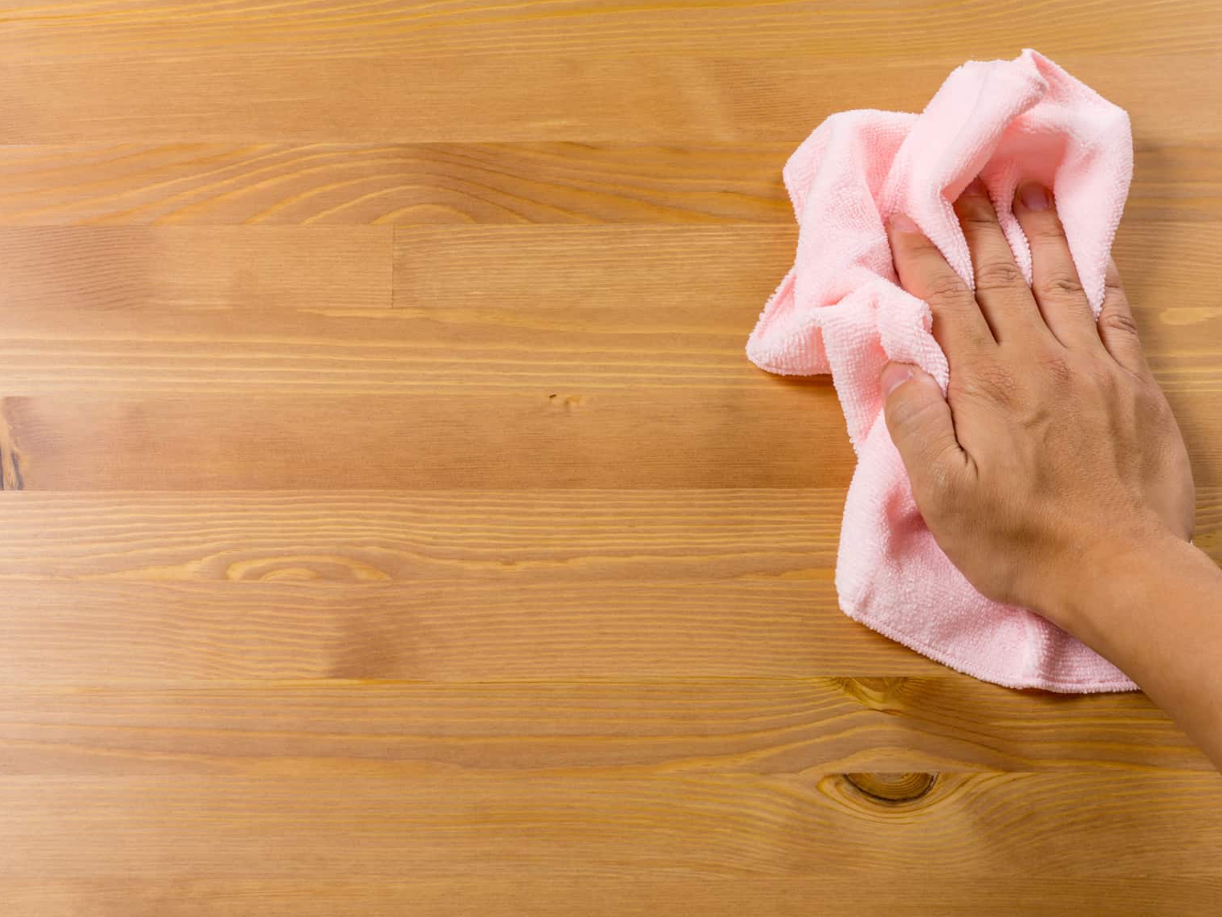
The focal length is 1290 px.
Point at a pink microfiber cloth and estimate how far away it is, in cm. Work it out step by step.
Position in the image: (898, 326)
Edges: (922, 654), (960, 66)
Size in pixels = sqrt((960 - 922)^2 + (654 - 66)^2) = 589 px
Real size ≈ 25.5 cm
Distance from the camera = focal length * real size / size in pixels = 1290 * 25.5 / 589 = 55.8 cm
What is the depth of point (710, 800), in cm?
55.2
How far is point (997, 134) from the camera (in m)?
0.54
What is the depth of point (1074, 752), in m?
0.56
